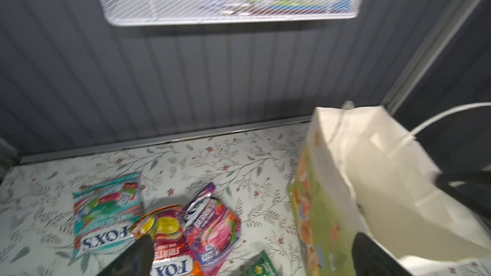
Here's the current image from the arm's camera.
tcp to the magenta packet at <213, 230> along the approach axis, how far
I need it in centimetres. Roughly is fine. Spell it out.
Twenty-one centimetres.
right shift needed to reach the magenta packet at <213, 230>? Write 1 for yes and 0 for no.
0
